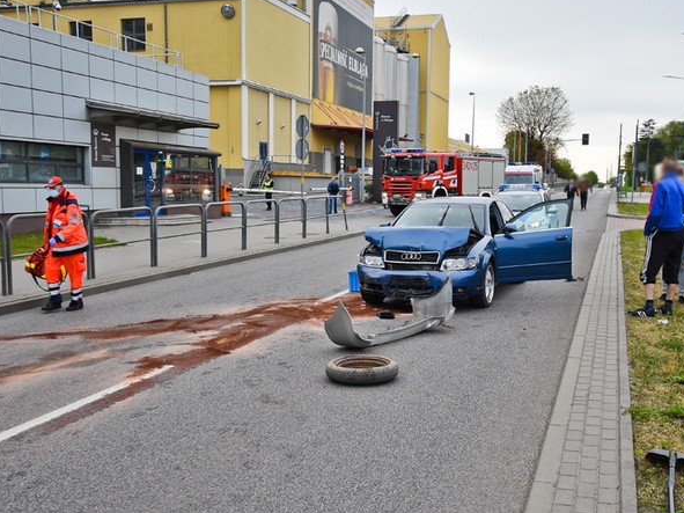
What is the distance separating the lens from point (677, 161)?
32.2 ft

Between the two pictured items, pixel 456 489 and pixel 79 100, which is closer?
pixel 456 489

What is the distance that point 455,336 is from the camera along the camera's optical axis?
28.9 feet

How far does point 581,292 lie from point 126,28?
40277mm

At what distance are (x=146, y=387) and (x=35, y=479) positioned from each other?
2041 millimetres

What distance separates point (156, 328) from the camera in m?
9.25

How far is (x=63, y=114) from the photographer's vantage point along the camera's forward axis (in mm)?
22175

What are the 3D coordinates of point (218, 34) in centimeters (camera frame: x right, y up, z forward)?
(-711, 1276, 4501)

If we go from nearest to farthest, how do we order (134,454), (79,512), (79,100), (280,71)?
(79,512)
(134,454)
(79,100)
(280,71)

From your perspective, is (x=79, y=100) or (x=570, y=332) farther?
(x=79, y=100)

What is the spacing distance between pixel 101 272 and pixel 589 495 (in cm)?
1136

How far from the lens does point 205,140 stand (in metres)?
30.5

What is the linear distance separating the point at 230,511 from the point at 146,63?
24.2 meters

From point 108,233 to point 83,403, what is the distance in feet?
44.1

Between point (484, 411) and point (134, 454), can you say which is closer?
point (134, 454)

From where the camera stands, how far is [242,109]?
4566 cm

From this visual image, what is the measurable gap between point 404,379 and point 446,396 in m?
0.64

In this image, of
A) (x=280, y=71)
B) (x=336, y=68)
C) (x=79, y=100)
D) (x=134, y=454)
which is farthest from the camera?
(x=336, y=68)

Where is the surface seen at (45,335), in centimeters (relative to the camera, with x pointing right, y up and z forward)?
(-343, -91, 901)

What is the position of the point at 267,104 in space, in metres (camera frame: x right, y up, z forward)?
(-4.62, 9.47, 48.75)

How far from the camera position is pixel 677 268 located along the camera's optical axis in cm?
974

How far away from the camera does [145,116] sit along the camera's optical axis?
78.5ft

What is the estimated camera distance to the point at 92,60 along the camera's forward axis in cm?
2349
